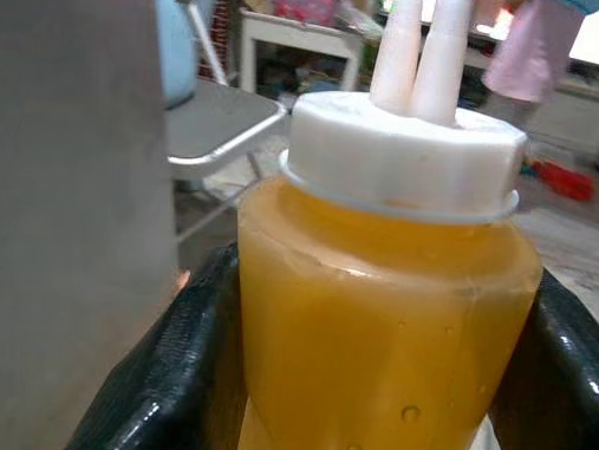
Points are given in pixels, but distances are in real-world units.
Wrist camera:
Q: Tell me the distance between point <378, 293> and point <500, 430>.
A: Roughly 4 cm in a straight line.
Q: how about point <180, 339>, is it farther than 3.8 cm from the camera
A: Yep
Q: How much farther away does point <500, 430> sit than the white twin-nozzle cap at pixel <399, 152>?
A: Roughly 2 cm farther from the camera.
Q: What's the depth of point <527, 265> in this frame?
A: The camera is 7 cm from point <527, 265>.
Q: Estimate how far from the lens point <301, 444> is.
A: The camera is 7 cm from point <301, 444>.
